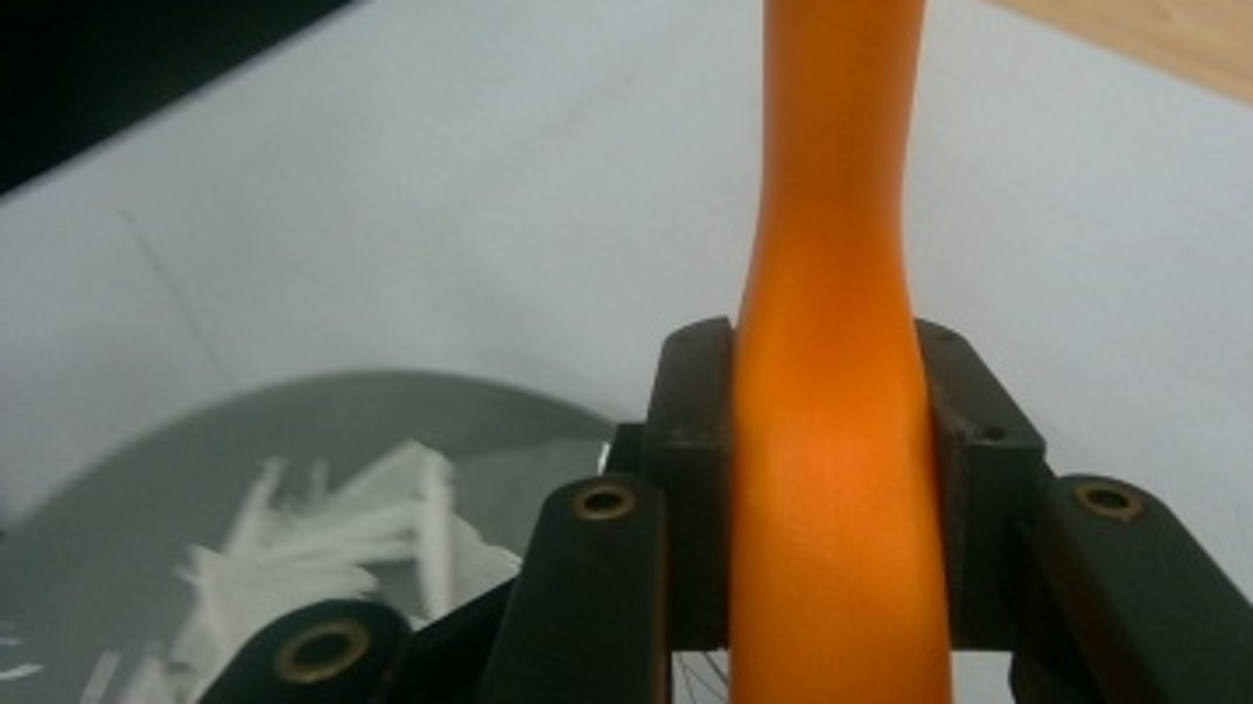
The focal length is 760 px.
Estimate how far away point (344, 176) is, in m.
0.287
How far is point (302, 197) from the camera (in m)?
0.284
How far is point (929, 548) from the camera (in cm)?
7.5
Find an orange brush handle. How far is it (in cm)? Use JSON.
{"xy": [841, 691], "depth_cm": 6.6}
